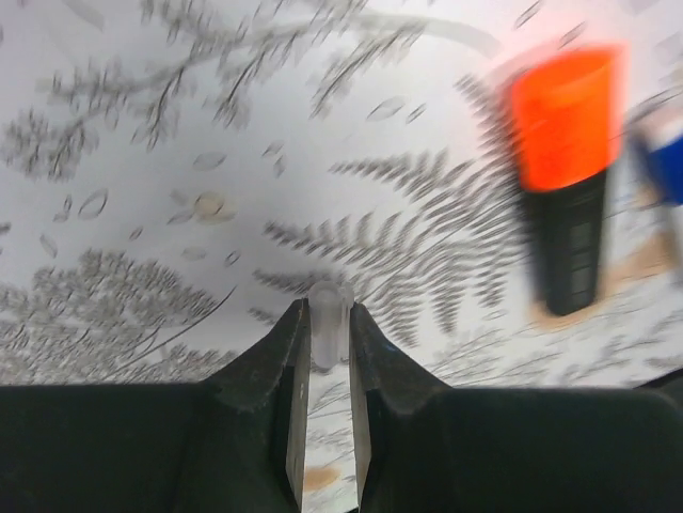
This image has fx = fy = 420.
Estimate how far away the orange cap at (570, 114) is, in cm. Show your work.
Physical size ≈ 3.6 cm
Edge pixels: (564, 54), (577, 182)
Apparent size = sqrt((577 - 564)^2 + (182 - 54)^2) = 129 px
Distance = focal length * physical size / apparent size = 420 * 3.6 / 129 = 11.7 cm
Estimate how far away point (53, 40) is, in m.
0.093
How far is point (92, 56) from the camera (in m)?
0.096
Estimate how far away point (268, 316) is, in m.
0.159
